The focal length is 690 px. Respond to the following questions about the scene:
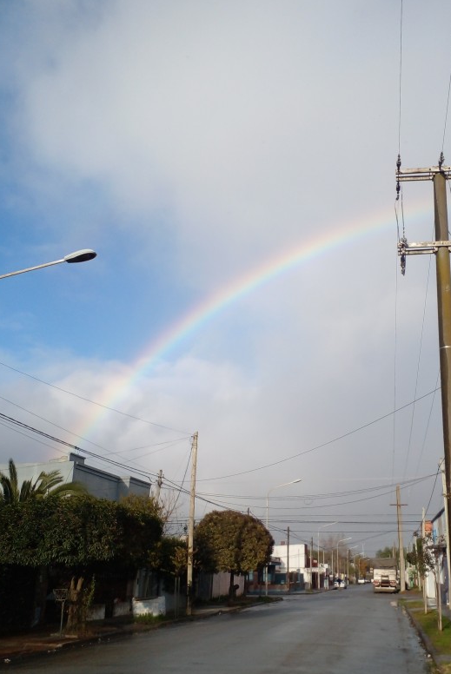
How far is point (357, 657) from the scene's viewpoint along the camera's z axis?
17133 mm

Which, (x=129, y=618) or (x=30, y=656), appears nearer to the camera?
(x=30, y=656)

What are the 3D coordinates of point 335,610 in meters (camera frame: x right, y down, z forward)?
(6.16, 15.24, 38.89)

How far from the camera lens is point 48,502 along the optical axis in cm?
2149

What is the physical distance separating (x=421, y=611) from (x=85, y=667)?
26.0m

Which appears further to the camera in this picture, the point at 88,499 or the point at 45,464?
the point at 45,464

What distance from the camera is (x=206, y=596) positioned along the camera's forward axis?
156ft

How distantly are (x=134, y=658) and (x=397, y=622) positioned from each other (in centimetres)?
1796

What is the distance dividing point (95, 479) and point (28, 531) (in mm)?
15533

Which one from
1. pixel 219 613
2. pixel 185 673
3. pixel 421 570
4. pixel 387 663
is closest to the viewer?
pixel 185 673

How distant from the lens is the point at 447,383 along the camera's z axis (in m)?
15.8

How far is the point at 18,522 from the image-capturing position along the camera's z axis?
20.8 meters

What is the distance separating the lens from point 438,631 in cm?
2278

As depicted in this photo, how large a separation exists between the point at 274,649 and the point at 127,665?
473 cm

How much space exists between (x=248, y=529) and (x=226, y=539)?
2.35m

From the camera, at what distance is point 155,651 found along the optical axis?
17.7 meters

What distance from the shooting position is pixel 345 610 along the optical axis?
129 ft

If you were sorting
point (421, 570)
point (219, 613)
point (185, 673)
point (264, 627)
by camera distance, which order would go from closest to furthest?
point (185, 673), point (264, 627), point (421, 570), point (219, 613)

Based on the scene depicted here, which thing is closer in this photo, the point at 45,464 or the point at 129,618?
the point at 129,618

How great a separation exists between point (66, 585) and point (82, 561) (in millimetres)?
3942

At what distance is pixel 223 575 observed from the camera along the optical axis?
54.7 m

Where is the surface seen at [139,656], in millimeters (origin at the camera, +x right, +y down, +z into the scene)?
(-2057, 7645, 16825)

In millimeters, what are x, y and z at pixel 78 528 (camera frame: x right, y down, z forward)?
(-4466, 5827, 21308)
